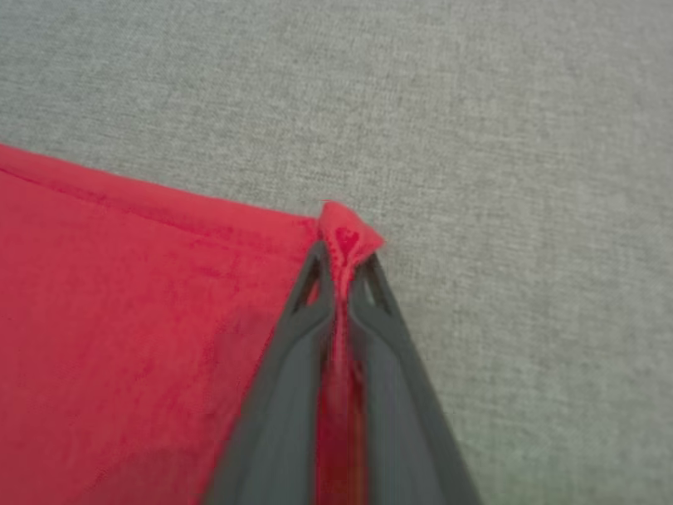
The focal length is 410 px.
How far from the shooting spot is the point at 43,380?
0.092 m

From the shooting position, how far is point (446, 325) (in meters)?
0.101

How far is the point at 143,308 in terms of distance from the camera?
99 mm

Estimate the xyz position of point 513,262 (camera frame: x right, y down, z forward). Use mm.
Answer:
(47, 2, 107)

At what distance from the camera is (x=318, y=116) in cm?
12.1

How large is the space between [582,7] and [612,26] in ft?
0.045

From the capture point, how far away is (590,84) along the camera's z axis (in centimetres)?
12.9

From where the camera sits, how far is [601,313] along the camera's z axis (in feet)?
0.339

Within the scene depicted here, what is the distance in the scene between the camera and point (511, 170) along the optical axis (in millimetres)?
116

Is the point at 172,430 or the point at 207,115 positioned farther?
the point at 207,115

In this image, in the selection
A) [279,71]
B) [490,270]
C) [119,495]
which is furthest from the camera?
[279,71]

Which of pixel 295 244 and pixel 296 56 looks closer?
pixel 295 244

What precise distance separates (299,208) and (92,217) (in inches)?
2.15

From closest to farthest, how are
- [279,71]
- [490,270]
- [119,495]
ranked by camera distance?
[119,495], [490,270], [279,71]

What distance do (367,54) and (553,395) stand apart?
0.114 meters

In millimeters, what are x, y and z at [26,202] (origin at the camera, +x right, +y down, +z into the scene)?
(-84, -14, 107)

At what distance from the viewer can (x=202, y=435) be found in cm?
9.0

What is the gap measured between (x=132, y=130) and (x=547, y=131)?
0.126 m

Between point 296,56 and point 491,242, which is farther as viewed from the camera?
point 296,56

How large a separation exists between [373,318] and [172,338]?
0.166ft

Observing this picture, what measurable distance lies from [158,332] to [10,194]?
2.31 inches

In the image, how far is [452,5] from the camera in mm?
141

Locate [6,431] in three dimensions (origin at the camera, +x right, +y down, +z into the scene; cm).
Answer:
(-7.2, 3.9, 8.9)
